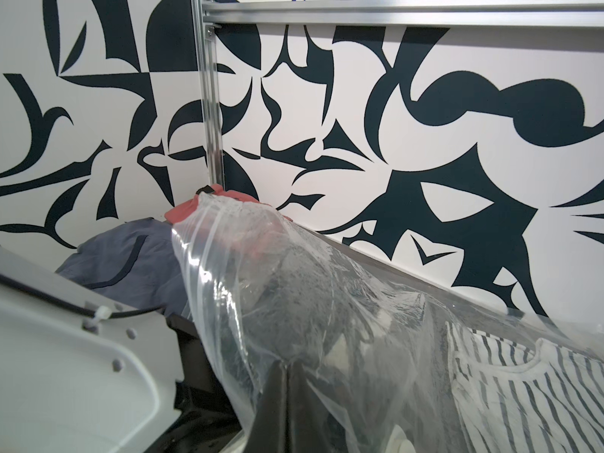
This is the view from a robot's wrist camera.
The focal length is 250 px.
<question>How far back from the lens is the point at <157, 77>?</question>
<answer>Close to 53.4cm.</answer>
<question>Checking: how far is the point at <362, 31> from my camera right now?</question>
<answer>That's 43.4cm.</answer>
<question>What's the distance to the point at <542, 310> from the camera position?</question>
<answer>I'd estimate 45.2cm.</answer>
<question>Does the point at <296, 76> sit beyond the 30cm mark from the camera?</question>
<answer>yes</answer>
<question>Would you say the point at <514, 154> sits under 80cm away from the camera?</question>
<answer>yes</answer>
